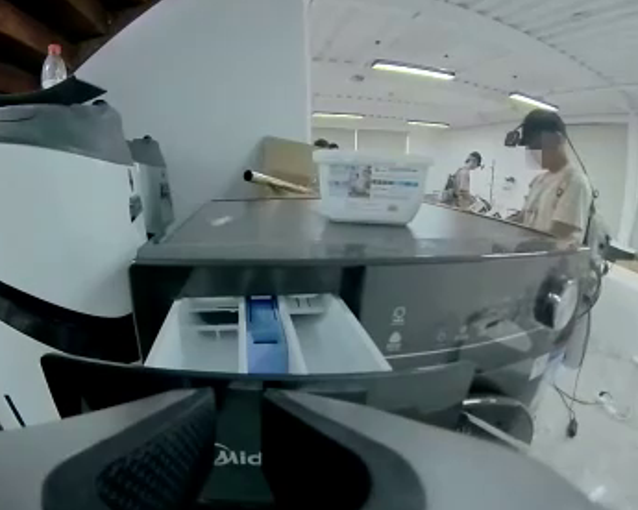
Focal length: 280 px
how far is it the surface at <324, 19> to the detergent drawer at <250, 335>
[metres] Number only.
3.44
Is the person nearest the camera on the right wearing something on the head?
Yes, the person is wearing dark headgear.
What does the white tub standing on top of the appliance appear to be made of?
The tub appears to be made of plastic.
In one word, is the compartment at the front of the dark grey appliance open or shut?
Open
Need the closer of the washing machine at <426, 272> and the detergent drawer at <250, 335> to the camera.
detergent drawer
